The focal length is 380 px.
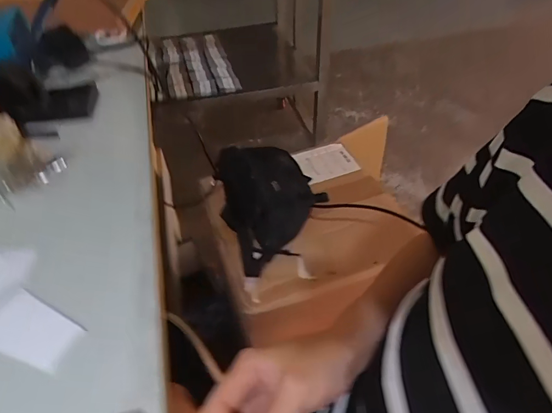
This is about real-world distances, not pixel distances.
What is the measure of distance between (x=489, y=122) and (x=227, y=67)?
1.23 meters

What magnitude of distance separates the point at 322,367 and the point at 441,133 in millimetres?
1585

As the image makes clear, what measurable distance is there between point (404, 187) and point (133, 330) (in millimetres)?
1394

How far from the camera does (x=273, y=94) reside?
4.518 ft

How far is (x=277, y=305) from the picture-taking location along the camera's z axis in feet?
1.97

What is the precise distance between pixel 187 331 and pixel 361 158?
59.0 cm

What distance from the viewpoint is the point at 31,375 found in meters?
0.29

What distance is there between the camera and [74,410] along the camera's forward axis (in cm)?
27.2

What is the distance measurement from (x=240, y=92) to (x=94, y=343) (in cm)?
113.3

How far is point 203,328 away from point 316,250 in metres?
0.46

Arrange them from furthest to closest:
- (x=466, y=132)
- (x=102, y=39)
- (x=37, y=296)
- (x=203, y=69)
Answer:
(x=466, y=132)
(x=203, y=69)
(x=102, y=39)
(x=37, y=296)

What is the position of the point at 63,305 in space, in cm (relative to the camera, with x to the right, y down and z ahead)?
(-18.2, 8.5, 32.8)

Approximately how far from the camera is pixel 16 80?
501 millimetres

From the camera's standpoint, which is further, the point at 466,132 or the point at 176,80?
the point at 466,132

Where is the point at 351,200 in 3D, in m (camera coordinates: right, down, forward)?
(0.151, -0.013, 0.759)

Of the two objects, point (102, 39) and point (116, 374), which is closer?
point (116, 374)

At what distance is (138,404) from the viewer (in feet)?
0.89

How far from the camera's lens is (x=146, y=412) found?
269 millimetres

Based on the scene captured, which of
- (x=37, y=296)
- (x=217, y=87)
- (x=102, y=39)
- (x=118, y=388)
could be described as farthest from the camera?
(x=217, y=87)

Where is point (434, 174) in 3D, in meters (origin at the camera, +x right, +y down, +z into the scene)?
(0.700, -0.142, 1.688)

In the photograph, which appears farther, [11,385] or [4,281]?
[4,281]

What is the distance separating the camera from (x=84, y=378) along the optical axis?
0.29 metres

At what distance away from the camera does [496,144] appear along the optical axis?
0.29 metres
